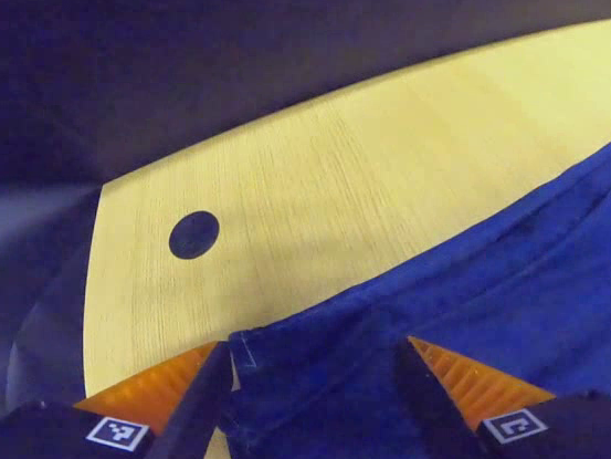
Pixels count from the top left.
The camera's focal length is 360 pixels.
The wooden desk at (354, 158) and the jeans at (576, 247) differ in depth, and the closer of them is the jeans.
The direct distance between the spot at pixel (128, 150) and the jeans at (576, 247) works out to 44 cm.
Along the camera's viewing axis, the spot at pixel (393, 199) is 29 cm out.
The segment joining the wooden desk at (354, 158) and the spot at pixel (560, 23) has a length of 37 cm.
The actual distance between the spot at pixel (393, 199) and the spot at pixel (333, 178) is close to 6 cm.
The estimated depth of the spot at pixel (311, 148) from the camera is 34 cm.
The spot at pixel (560, 23) appears at a camera distance of 30 cm.
